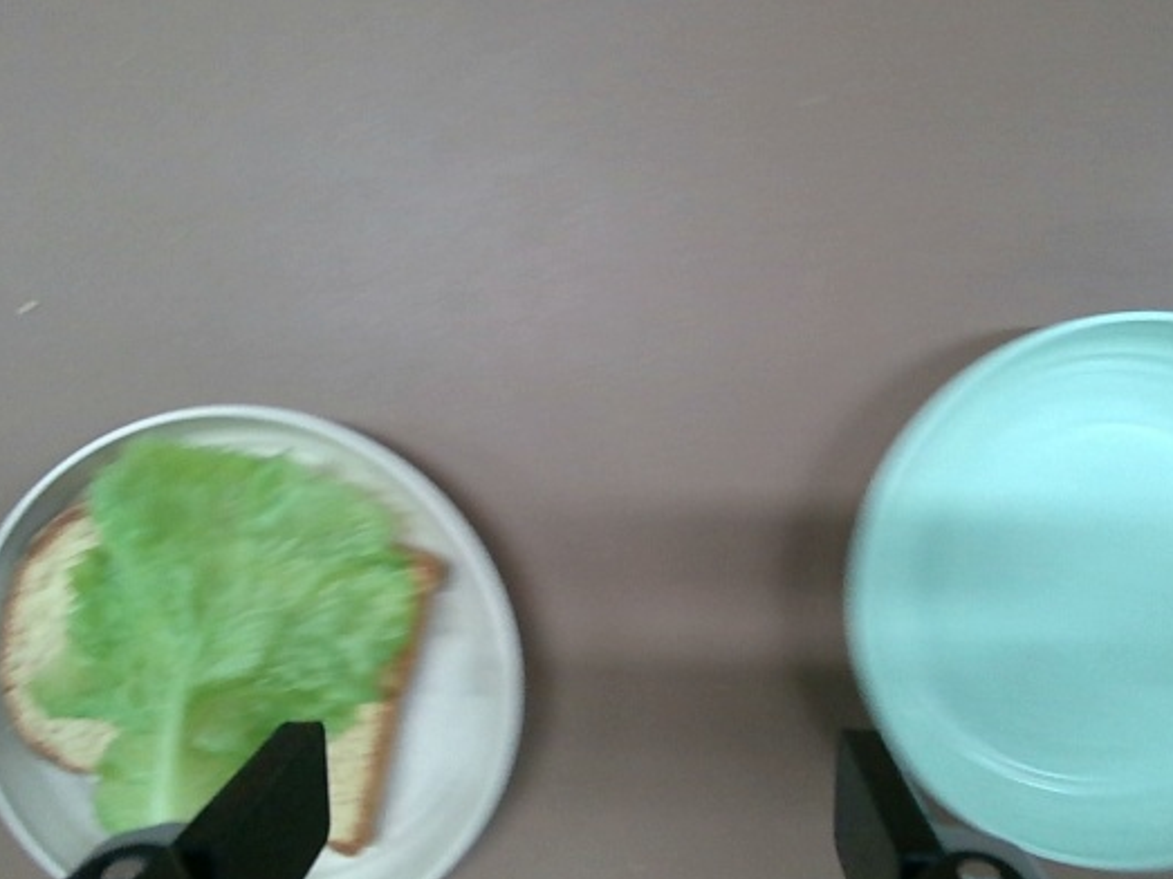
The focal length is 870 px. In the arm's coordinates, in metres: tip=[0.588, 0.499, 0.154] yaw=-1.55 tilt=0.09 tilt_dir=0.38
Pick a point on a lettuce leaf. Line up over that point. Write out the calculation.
Lettuce leaf: at (241, 606)
Spot straight below the gripper: (627, 575)
Gap right in the image ≈ -0.134 m
Gap up in the image ≈ -0.004 m
Image right, in the arm's axes = (cos(yaw), sin(yaw)) = (cos(-1.55), sin(-1.55)) = (0.021, -1.000)
Image up, in the arm's axes = (-sin(yaw), cos(yaw)) = (1.000, 0.021)
Move = gap right * image right + gap up * image up = -0.134 * (0.021, -1.000) + (-0.004) * (1.000, 0.021) = (-0.007, 0.134) m
New position = tip + move = (0.588, 0.499) + (-0.007, 0.134) = (0.581, 0.633) m
Distance to move = sqrt((-0.007)^2 + 0.134^2) = 0.134 m
Lined up already (within 0.02 m)? 0.134 >= 0.02, so no
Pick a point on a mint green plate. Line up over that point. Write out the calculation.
Mint green plate: at (1102, 584)
Spot straight below the gripper: (627, 575)
Gap right in the image ≈ 0.176 m
Gap up in the image ≈ -0.005 m
Image right, in the arm's axes = (cos(yaw), sin(yaw)) = (cos(-1.55), sin(-1.55)) = (0.021, -1.000)
Image up, in the arm's axes = (-sin(yaw), cos(yaw)) = (1.000, 0.021)
Move = gap right * image right + gap up * image up = 0.176 * (0.021, -1.000) + (-0.005) * (1.000, 0.021) = (-0.001, -0.176) m
New position = tip + move = (0.588, 0.499) + (-0.001, -0.176) = (0.587, 0.323) m
Distance to move = sqrt((-0.001)^2 + (-0.176)^2) = 0.176 m
Lined up already (within 0.02 m)? 0.176 >= 0.02, so no
